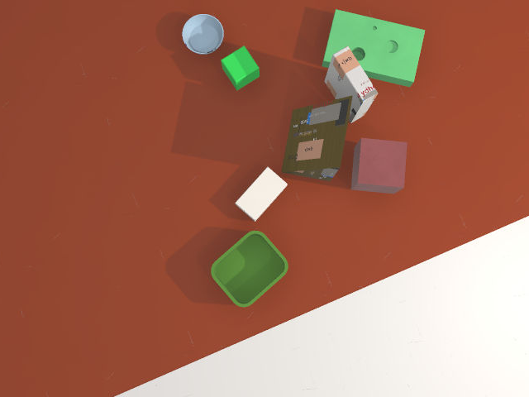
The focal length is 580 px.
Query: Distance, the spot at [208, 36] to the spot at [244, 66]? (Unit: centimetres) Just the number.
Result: 8
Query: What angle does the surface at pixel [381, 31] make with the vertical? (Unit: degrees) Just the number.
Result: 90
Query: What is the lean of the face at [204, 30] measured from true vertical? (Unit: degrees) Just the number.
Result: 90
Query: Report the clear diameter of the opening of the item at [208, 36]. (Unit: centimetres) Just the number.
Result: 5
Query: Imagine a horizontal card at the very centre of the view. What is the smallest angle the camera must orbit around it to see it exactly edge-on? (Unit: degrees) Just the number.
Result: 83
